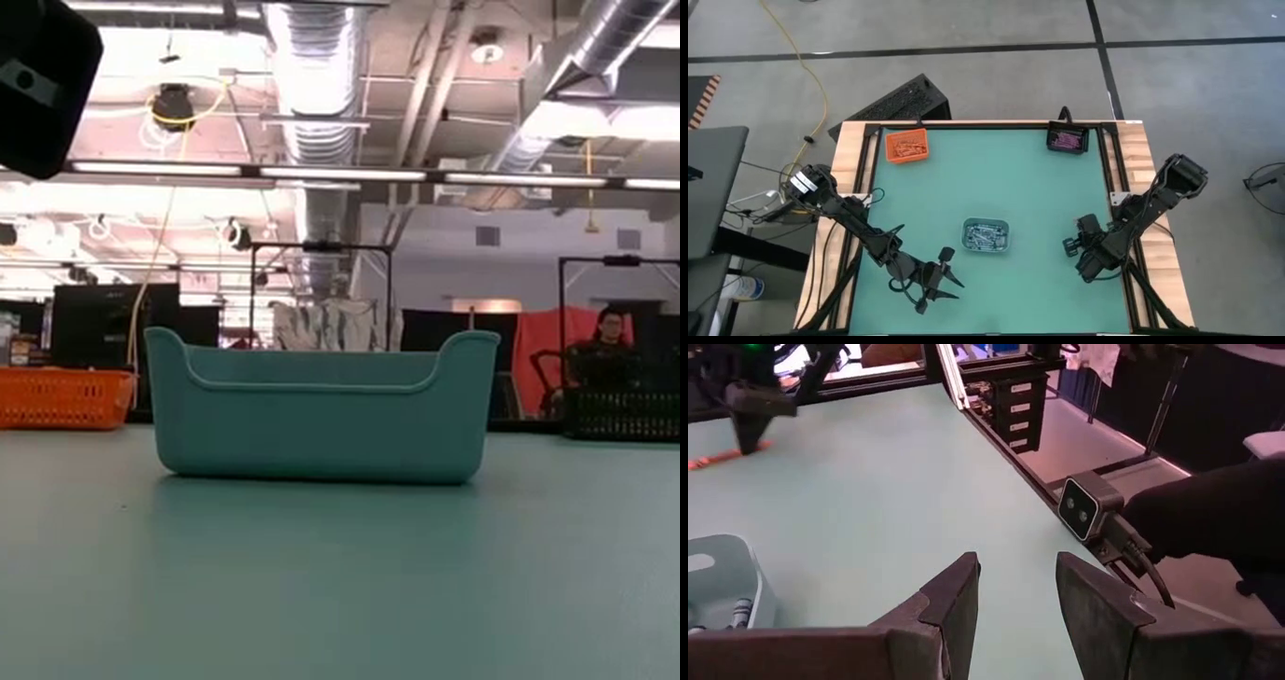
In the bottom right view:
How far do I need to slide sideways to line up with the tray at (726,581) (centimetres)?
Probably 20.6 cm left.
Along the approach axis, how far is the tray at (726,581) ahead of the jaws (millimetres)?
Around 95 mm to go.
